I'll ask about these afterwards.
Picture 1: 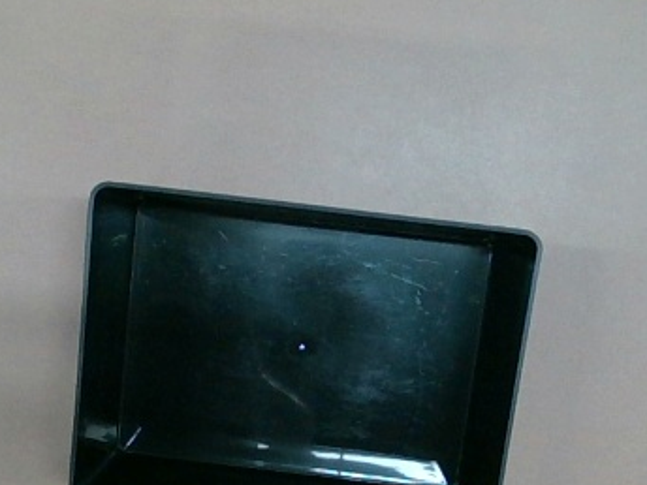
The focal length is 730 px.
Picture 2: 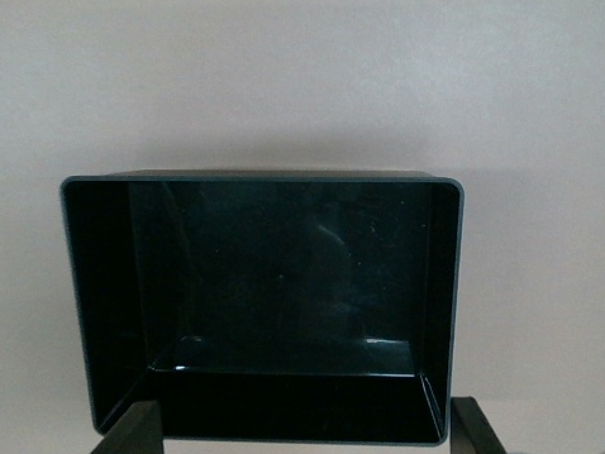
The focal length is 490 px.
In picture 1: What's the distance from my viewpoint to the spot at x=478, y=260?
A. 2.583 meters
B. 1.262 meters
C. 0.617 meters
C.

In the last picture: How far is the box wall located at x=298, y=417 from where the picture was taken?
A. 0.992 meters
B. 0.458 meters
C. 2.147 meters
B.

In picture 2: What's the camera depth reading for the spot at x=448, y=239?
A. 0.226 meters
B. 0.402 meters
B.

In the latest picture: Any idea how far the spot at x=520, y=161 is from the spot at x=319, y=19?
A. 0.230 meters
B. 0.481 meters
A.

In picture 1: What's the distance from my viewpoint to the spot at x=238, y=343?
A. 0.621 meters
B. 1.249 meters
A.

